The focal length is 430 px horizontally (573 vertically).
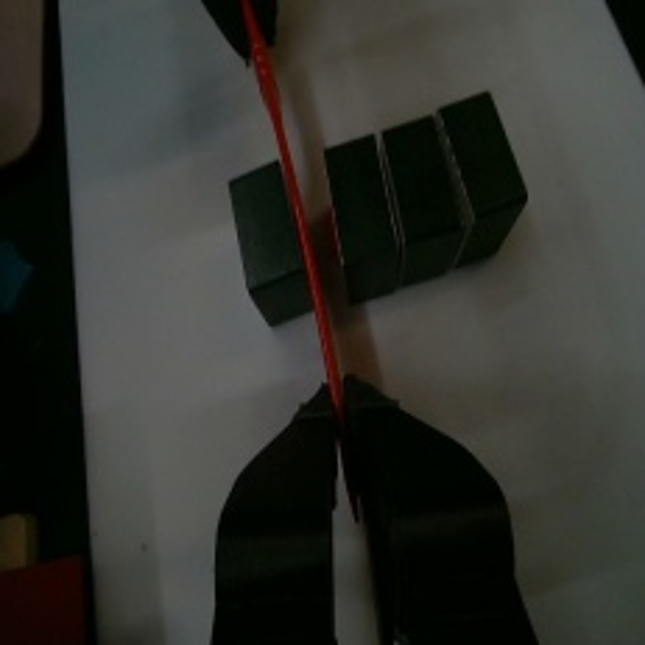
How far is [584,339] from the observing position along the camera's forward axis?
0.14 m

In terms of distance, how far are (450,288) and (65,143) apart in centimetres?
17.6

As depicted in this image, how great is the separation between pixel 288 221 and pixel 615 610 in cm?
12.4

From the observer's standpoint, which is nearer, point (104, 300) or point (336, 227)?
point (336, 227)

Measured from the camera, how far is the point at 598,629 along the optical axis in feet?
0.39

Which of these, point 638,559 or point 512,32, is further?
point 512,32

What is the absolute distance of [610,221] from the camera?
14.6 centimetres

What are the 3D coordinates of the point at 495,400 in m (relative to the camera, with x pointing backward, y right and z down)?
(-0.138, 0.056, 0.019)

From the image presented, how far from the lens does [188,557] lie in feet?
0.46

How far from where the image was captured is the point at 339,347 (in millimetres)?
151

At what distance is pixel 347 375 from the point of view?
133 mm

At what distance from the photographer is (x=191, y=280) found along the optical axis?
16.6 centimetres

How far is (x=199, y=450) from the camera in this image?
0.488 feet

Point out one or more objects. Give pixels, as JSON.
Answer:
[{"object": "red knife", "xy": [305, 233]}]

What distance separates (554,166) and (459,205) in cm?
5.6

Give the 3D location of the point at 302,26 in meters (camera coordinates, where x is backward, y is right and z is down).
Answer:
(-0.191, -0.009, -0.099)

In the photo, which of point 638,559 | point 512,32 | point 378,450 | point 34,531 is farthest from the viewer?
point 512,32

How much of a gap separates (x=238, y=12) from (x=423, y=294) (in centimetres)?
10.5
